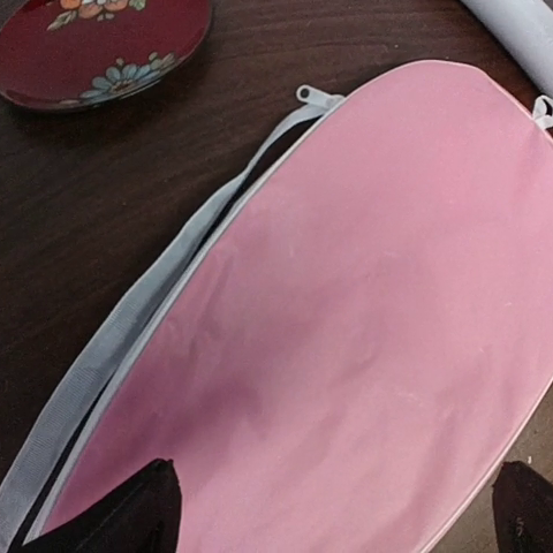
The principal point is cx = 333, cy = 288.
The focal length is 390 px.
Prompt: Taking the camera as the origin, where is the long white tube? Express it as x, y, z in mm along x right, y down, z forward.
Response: (182, -241, 275)

